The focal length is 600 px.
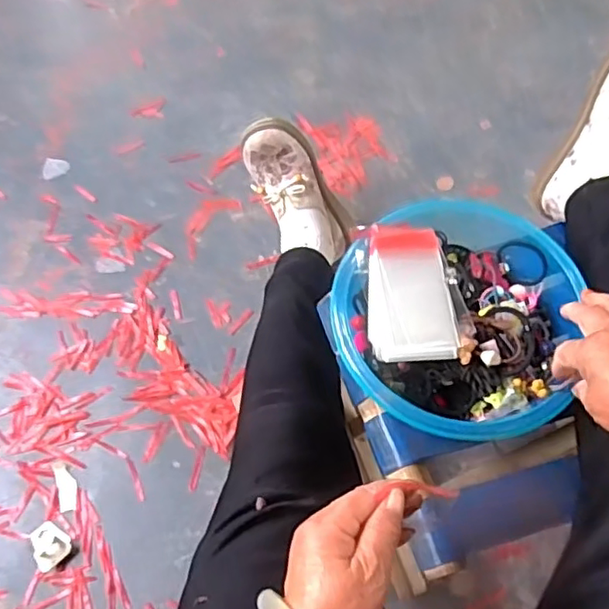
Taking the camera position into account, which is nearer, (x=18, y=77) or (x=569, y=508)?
(x=569, y=508)

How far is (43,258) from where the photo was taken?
3.152ft

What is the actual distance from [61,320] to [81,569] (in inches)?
14.16

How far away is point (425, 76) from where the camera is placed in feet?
3.647

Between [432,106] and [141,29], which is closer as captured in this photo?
[432,106]

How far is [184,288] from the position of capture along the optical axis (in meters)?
0.930

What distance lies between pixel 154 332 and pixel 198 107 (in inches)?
17.80

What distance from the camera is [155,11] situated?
4.071 ft

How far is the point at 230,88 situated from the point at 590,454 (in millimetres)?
898

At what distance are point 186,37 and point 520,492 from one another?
1.059 meters

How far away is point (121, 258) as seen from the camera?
0.959 metres

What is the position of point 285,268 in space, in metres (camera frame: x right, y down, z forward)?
(-0.025, -0.048, 0.805)

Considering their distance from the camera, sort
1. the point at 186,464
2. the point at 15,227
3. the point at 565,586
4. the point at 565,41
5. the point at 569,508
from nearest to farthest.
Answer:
the point at 565,586, the point at 569,508, the point at 186,464, the point at 15,227, the point at 565,41

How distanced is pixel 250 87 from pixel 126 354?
0.560m

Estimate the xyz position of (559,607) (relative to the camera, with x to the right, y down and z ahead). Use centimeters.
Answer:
(18.7, 22.2, 44.1)

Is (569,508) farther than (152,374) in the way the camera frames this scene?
No

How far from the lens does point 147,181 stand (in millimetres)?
1029

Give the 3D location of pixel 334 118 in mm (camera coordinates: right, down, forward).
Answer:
(53, -329, 1075)

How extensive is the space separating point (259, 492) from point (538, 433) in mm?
301

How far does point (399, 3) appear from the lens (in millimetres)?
1210

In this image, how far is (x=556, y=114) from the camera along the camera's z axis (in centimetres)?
106.0

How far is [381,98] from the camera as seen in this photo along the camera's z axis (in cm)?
109.3

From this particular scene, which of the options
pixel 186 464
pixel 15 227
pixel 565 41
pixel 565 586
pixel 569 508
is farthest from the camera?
pixel 565 41
